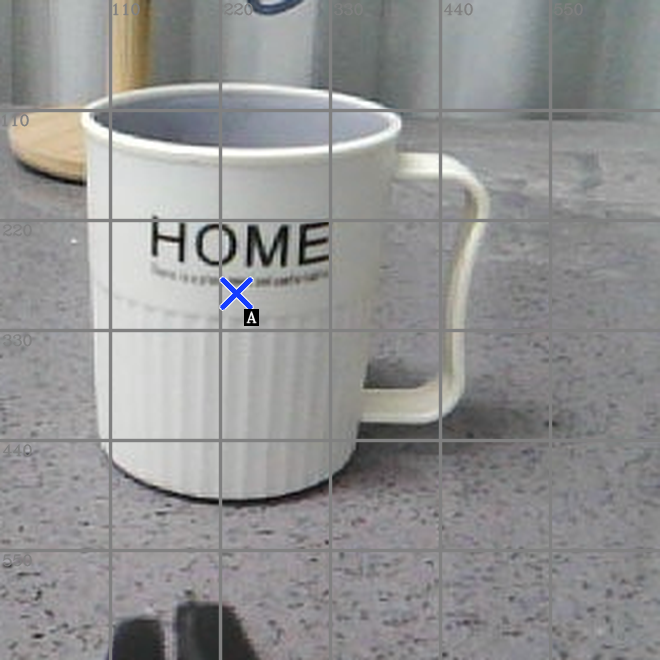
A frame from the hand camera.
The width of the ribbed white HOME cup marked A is 10 cm.
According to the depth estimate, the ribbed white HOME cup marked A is 28 cm from the camera.
